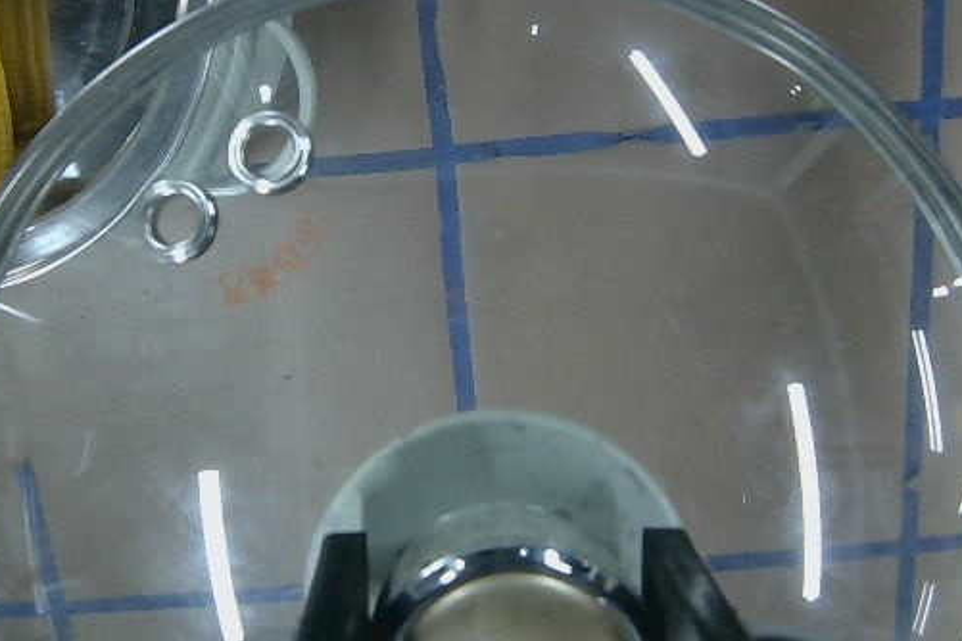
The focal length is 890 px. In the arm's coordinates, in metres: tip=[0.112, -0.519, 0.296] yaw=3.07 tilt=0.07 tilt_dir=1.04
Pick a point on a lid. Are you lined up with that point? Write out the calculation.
Lid: pixel (601, 265)
Where the gripper would land: (503, 578)
Gap right in the picture ≈ 0.062 m
Gap up in the picture ≈ 0.000 m
Picture right, in the arm's axes = (cos(yaw), sin(yaw)) = (cos(3.07), sin(3.07)) = (-0.997, 0.072)
Picture up, in the arm's axes = (-sin(yaw), cos(yaw)) = (-0.072, -0.997)
Move = gap right × picture right + gap up × picture up = 0.062 × (-0.997, 0.072) + 0.000 × (-0.072, -0.997) = (-0.062, 0.004) m
Goal = tip + move = (0.112, -0.519) + (-0.062, 0.004) = (0.050, -0.515) m
Length of the move = √((-0.062)² + 0.004²) = 0.062 m
Lined up (within 0.02 m)? 0.062 ≥ 0.02, so no
